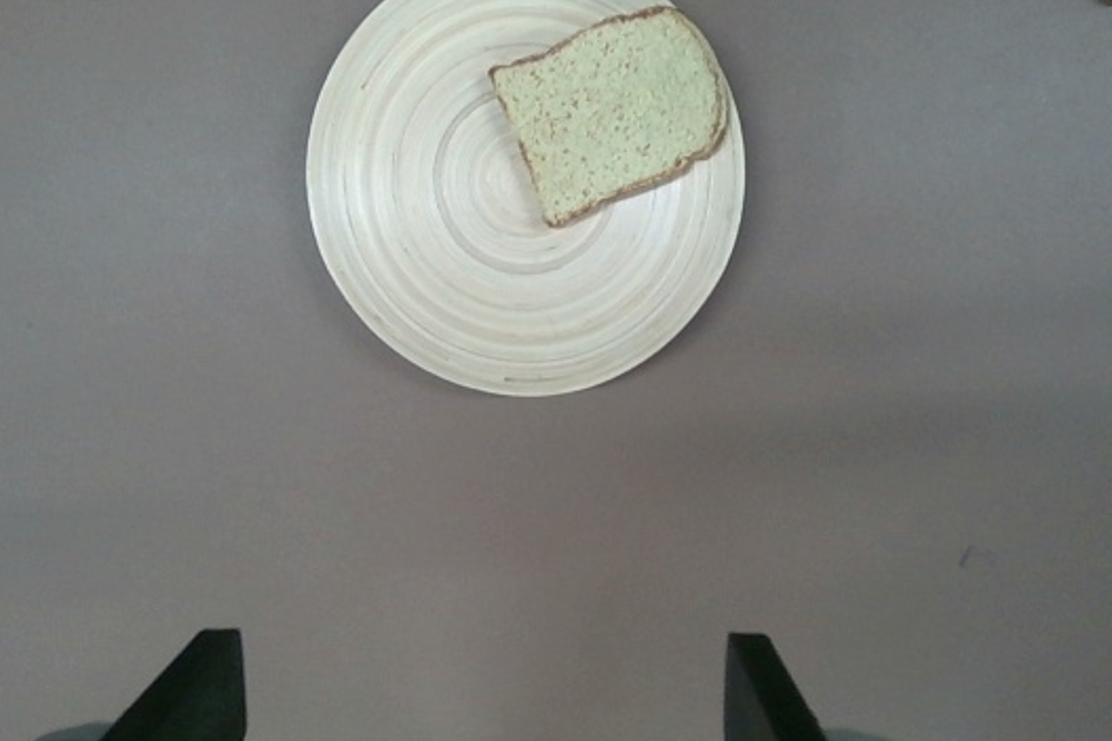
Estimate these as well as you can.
the toast, width
Measure in mm. 143 mm
So how far away from us is the plate in this picture in mm? 598 mm
distance camera the toast
Measure in mm. 553 mm
